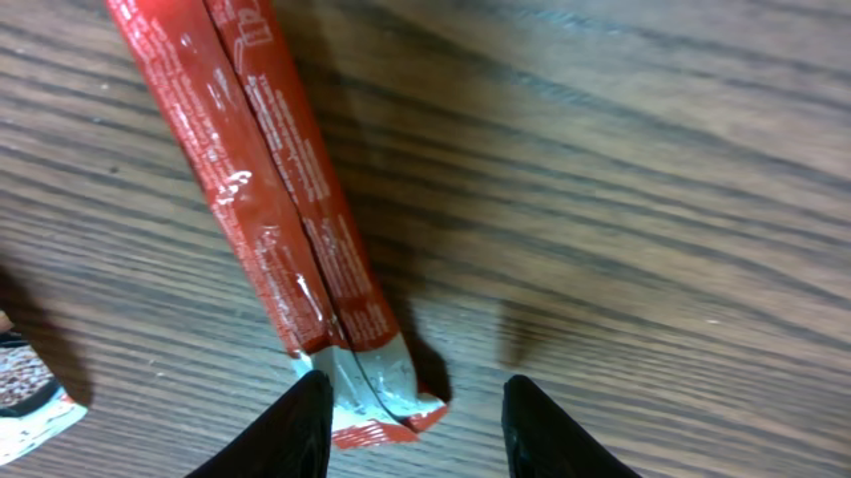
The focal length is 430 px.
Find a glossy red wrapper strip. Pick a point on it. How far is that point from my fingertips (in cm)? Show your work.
Where the fingertips would meet: pixel (420, 395), depth: about 9.5 cm
Glossy red wrapper strip: pixel (267, 179), depth: about 8.1 cm
Forward = object depth - fingertip depth = 8.1 - 9.5 = -1.4 cm
Right of the fingertips: about -2.9 cm
Down from the fingertips: about -4.6 cm
Straight-line distance = sqrt(forward^2 + right^2 + down^2) = sqrt((-1.4)^2 + (-2.9)^2 + (-4.6)^2) = 5.6 cm
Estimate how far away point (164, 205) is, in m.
0.094
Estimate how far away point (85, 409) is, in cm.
11.2
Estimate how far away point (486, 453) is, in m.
0.114
